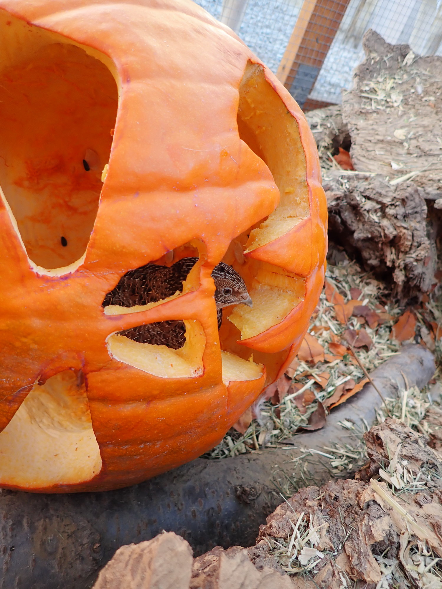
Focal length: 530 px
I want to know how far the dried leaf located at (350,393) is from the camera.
52.7 centimetres.
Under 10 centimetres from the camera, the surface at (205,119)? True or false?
False.
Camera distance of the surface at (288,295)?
37.7 centimetres.
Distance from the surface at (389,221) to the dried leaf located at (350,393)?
18.8 centimetres.
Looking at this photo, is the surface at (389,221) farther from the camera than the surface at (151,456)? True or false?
True.
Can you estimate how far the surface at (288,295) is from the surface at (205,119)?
13.7 centimetres.
